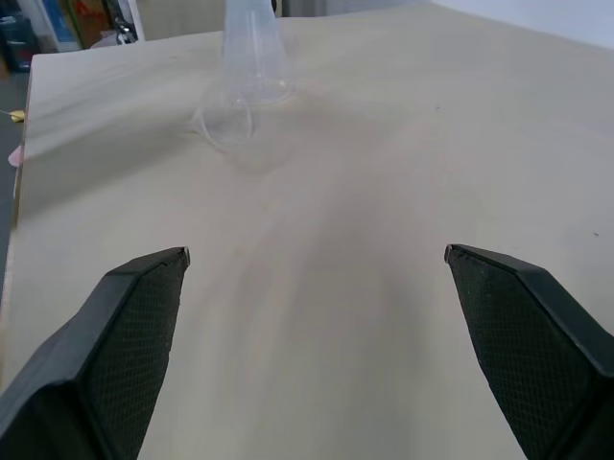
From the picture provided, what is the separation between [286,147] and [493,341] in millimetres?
283

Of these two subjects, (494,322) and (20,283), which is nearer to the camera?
(494,322)

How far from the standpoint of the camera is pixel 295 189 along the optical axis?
0.29 m

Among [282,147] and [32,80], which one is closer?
[282,147]

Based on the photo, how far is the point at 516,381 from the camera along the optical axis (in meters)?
0.07

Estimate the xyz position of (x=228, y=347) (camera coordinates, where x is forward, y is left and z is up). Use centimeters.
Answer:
(18.0, 3.5, -5.6)

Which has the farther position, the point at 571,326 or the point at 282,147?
the point at 282,147

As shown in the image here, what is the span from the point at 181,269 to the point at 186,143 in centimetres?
28.1

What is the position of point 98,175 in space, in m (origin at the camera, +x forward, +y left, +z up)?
(0.317, 0.172, 0.046)

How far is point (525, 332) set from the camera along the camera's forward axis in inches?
2.71

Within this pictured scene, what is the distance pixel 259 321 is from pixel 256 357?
2.2cm

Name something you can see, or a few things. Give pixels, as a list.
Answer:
- funnel [225,125]
- bottle [253,52]

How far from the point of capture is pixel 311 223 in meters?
0.26

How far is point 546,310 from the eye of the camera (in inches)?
2.53

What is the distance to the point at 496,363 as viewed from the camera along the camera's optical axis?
0.08 metres

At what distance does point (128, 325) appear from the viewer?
66mm

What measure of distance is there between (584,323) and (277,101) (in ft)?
1.28

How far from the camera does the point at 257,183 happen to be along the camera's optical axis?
29.7cm
